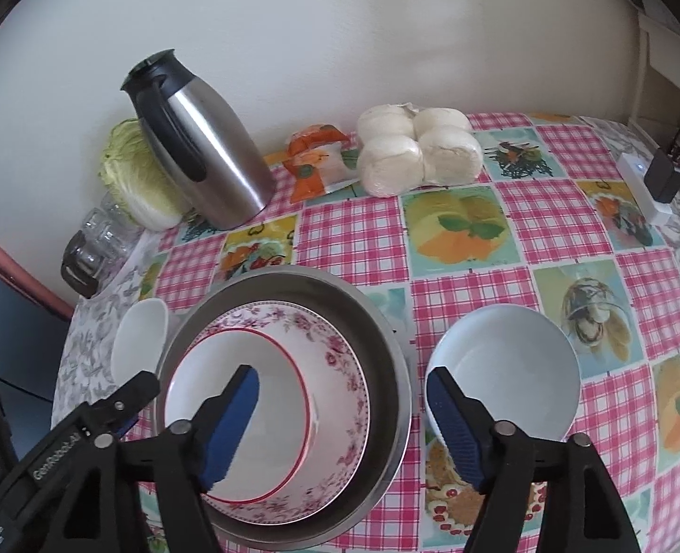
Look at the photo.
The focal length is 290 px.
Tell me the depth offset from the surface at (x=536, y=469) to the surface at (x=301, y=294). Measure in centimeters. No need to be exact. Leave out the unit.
19
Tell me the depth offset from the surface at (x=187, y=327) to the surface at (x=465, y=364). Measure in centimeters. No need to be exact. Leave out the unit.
-6
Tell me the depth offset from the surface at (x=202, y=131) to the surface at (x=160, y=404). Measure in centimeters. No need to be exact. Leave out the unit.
-7
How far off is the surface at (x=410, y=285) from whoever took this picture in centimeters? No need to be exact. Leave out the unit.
27
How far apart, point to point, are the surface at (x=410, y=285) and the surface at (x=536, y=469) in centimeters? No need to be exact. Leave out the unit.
23
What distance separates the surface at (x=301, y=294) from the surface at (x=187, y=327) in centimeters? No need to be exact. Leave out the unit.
12
